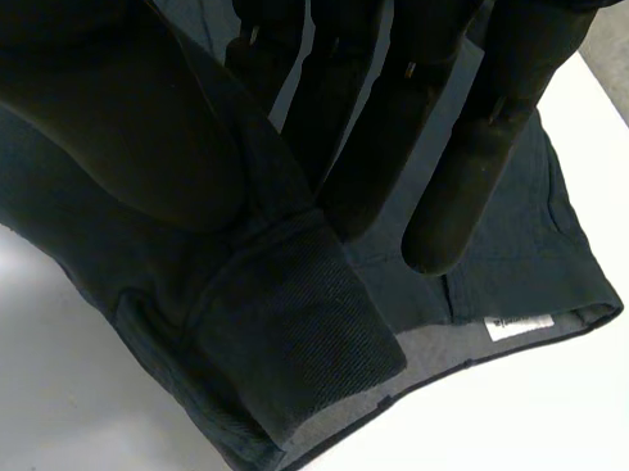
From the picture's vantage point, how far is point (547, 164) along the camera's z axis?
42.8cm

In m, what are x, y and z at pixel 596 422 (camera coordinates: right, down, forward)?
(0.177, 0.118, 0.323)

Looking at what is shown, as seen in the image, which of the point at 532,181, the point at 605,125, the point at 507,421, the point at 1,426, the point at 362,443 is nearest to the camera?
the point at 1,426

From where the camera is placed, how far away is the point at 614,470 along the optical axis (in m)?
0.31

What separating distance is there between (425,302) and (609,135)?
1.457ft

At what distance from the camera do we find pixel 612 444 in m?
0.32

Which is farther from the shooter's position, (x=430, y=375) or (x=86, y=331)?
(x=430, y=375)

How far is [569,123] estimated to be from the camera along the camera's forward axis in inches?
20.88

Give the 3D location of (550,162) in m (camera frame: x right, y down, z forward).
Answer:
(0.193, -0.060, 0.431)

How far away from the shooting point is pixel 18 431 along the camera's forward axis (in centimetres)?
14.3

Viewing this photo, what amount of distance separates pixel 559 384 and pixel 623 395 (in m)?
0.07

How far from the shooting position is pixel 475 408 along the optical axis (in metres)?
0.27

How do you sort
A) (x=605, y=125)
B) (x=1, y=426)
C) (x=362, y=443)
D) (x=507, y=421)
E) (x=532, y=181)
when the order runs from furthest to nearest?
(x=605, y=125), (x=532, y=181), (x=507, y=421), (x=362, y=443), (x=1, y=426)

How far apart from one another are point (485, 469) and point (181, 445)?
0.16m

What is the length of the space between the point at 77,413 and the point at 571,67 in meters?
0.66

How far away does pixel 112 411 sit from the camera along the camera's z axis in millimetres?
160

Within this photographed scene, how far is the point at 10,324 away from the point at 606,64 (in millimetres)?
729

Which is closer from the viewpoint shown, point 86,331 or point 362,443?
point 86,331

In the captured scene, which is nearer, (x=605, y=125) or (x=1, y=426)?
(x=1, y=426)

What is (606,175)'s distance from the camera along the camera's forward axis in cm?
52.7

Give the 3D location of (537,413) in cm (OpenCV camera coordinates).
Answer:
(12.7, 10.2, 29.3)

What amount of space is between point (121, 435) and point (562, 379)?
0.898 ft

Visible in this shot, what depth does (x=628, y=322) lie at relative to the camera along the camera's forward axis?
0.41m
